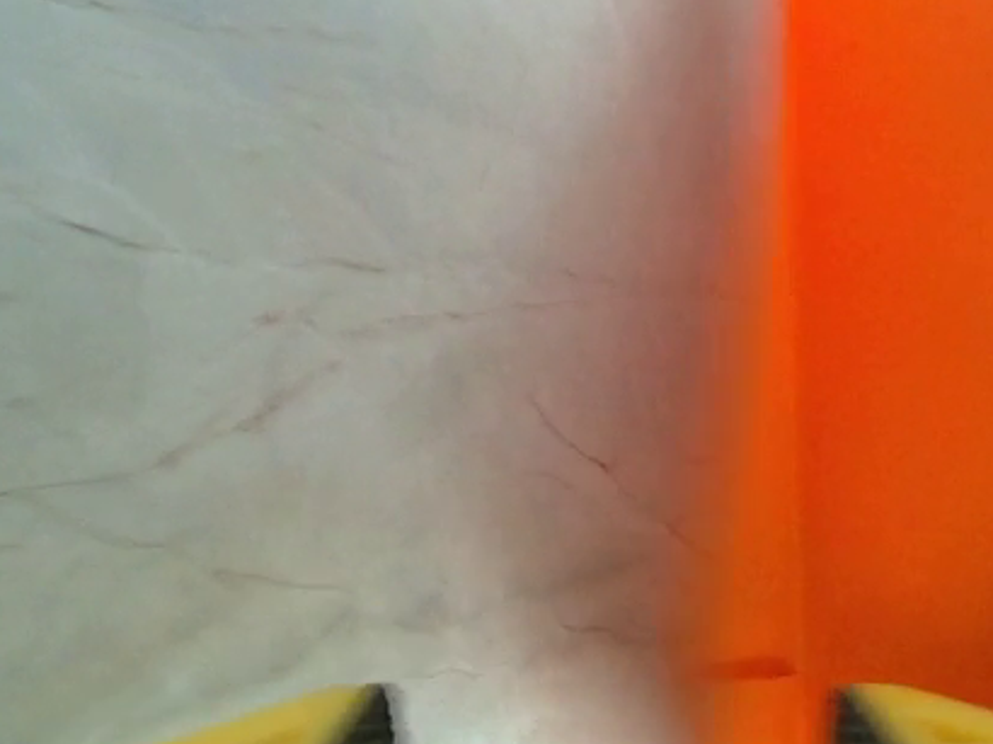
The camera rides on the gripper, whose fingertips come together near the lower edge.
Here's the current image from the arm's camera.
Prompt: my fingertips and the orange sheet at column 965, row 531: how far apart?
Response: Approximately 0.07 meters.

